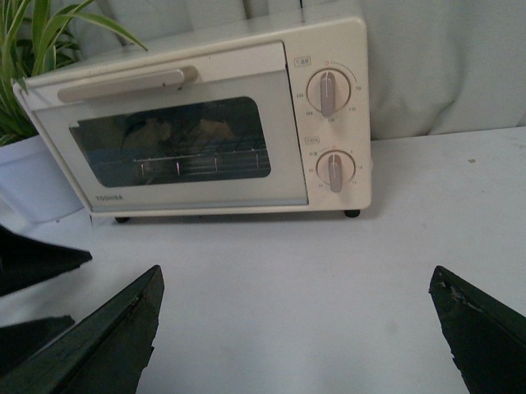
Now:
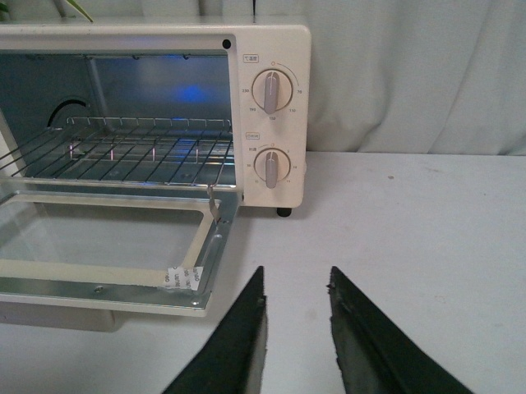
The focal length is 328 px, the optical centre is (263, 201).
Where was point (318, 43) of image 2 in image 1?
[374, 24]
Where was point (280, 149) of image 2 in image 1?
[343, 151]
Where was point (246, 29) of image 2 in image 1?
[295, 33]
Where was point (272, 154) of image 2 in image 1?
[334, 157]
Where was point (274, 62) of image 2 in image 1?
[328, 61]
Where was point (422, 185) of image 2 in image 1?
[513, 166]
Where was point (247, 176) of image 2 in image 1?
[310, 181]
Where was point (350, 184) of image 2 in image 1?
[424, 173]
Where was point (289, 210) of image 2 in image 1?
[358, 211]
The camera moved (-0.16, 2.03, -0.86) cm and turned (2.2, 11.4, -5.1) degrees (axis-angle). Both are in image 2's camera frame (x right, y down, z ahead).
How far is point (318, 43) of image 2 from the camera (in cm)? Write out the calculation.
Same point in image 1: (374, 24)
Lens distortion: small
With the camera's turn undone = (374, 24) rotated by (-2.2, -11.4, 5.1) degrees = (317, 55)
Disparity in y = 55 - 43 = 12 px
Pixels from centre = 55 - 201 = -146 px
Depth = (focal length * move down - pixels from centre * move ahead) / disparity = (328 * 2.03 - (-146) * (-0.86)) / 12 = (665.84 - 125.56) / 12 = 540.28 / 12 = 45.0 cm
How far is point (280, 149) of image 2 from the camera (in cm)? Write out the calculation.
Same point in image 1: (343, 151)
Lens distortion: small
With the camera's turn undone = (343, 151) rotated by (-2.2, -11.4, 5.1) degrees = (279, 169)
Disparity in y = 169 - 149 = 20 px
Pixels from centre = 169 - 201 = -32 px
Depth = (focal length * move down - pixels from centre * move ahead) / disparity = (328 * 2.03 - (-32) * (-0.86)) / 20 = (665.84 - 27.52) / 20 = 638.32 / 20 = 31.9 cm
